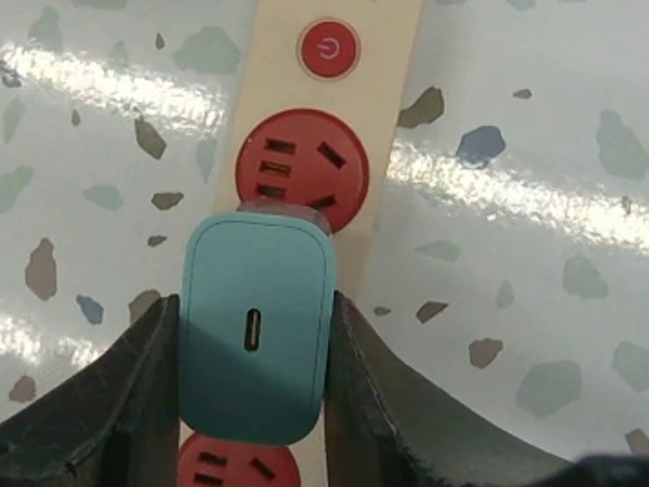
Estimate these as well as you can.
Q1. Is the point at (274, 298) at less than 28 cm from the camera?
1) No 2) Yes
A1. 2

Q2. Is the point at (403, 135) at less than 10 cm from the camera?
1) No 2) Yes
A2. 1

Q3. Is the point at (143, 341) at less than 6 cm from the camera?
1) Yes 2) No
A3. 2

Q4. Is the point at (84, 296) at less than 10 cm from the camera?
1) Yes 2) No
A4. 2

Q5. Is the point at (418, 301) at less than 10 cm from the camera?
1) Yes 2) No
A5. 2

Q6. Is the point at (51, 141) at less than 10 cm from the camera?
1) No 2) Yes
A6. 1

